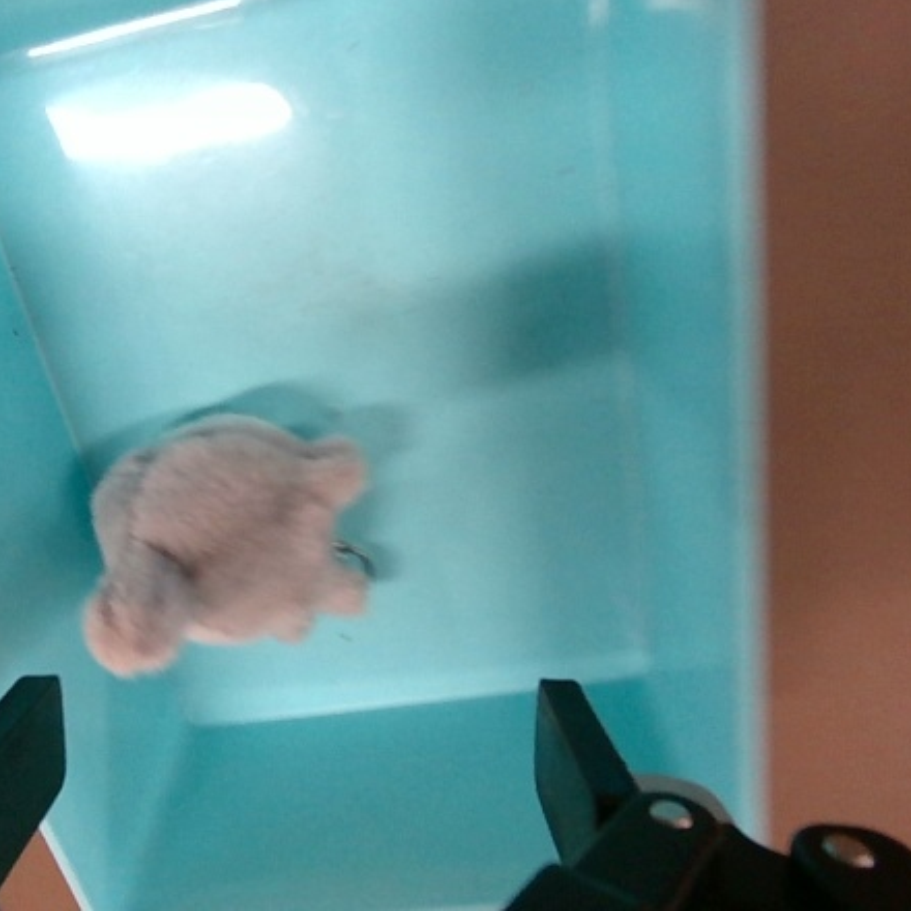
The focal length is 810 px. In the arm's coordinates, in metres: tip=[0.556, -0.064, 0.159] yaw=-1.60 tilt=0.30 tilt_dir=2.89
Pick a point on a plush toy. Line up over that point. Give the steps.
Plush toy: pixel (216, 516)
Where the gripper would land: (344, 460)
Offset right in the image ≈ -0.043 m
Offset up in the image ≈ -0.011 m
Image right, in the arm's axes = (cos(yaw), sin(yaw)) = (cos(-1.60), sin(-1.60)) = (-0.029, -1.000)
Image up, in the arm's axes = (-sin(yaw), cos(yaw)) = (1.000, -0.029)
Move = offset right · image right + offset up · image up = -0.043 · (-0.029, -1.000) + (-0.011) · (1.000, -0.029) = (-0.010, 0.043) m
Goal = tip + move = (0.556, -0.064) + (-0.010, 0.043) = (0.546, -0.021) m
Distance to move = √((-0.010)² + 0.043²) = 0.044 m
Lined up before moving (within 0.02 m)? 0.044 ≥ 0.02, so no
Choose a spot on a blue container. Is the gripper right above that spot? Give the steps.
Blue container: pixel (396, 185)
Where the gripper would land: (344, 460)
Offset right in the image ≈ 0.017 m
Offset up in the image ≈ 0.091 m
Image right, in the arm's axes = (cos(yaw), sin(yaw)) = (cos(-1.60), sin(-1.60)) = (-0.029, -1.000)
Image up, in the arm's axes = (-sin(yaw), cos(yaw)) = (1.000, -0.029)
Move = offset right · image right + offset up · image up = 0.017 · (-0.029, -1.000) + 0.091 · (1.000, -0.029) = (0.091, -0.020) m
Goal = tip + move = (0.556, -0.064) + (0.091, -0.020) = (0.647, -0.084) m
Distance to move = √(0.091² + (-0.020)²) = 0.093 m
Lined up (within 0.02 m)? 0.093 ≥ 0.02, so no
